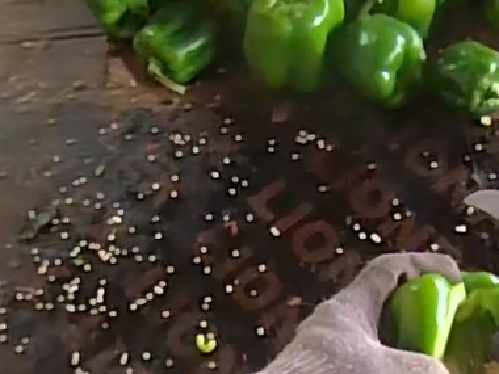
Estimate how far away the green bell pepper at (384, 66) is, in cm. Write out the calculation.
Opposite edges: (332, 58), (426, 58)
True span ≈ 8.0 cm
Apparent span = 426 - 332 = 94 px
Focal length ≈ 760 px
Distance from the camera = focal length * true span / apparent span = 760 * 8.0 / 94 = 64.7 cm
